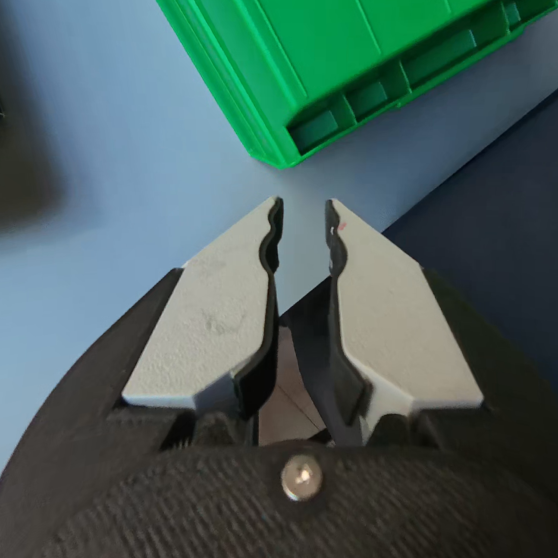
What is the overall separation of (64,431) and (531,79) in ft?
1.101

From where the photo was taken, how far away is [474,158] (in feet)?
0.801

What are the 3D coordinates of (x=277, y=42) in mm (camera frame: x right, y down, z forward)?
(-1, -87, 117)

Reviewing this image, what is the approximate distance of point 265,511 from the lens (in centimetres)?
5.1

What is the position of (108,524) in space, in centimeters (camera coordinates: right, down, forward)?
(-2.2, 3.1, 5.2)

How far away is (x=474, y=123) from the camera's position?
23.8 centimetres

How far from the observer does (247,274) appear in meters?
0.094

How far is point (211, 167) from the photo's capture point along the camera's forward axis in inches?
8.74

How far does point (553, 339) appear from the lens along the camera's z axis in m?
0.149

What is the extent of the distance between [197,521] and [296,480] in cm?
1.4

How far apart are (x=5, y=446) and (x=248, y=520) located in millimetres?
275

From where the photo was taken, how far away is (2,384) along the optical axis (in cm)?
24.3

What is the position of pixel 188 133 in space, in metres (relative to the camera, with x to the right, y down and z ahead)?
(-0.057, -0.093, 0.214)

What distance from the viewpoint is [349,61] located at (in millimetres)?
122

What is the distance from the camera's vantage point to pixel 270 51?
0.385 feet
